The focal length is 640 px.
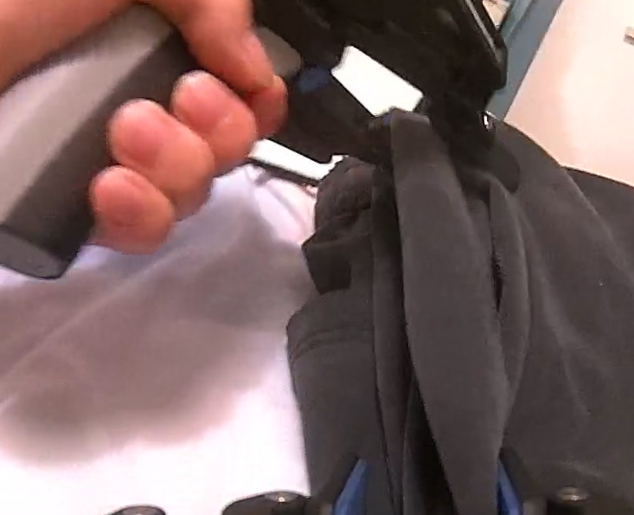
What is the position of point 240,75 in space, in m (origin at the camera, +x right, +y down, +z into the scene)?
(-0.022, -0.051, 0.176)

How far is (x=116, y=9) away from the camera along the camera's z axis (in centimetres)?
15.2

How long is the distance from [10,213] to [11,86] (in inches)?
1.32

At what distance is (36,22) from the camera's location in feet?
0.444

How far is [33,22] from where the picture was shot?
0.442 feet

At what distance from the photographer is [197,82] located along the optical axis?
0.164 metres

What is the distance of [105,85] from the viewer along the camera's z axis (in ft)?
0.485

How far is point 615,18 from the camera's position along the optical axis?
5.306 ft

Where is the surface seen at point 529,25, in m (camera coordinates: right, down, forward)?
(0.614, -0.714, 1.785)

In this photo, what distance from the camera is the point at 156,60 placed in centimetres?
15.9

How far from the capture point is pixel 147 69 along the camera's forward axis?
0.514 feet

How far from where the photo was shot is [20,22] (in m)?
0.133

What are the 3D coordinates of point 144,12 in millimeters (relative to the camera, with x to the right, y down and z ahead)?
(-47, -65, 159)
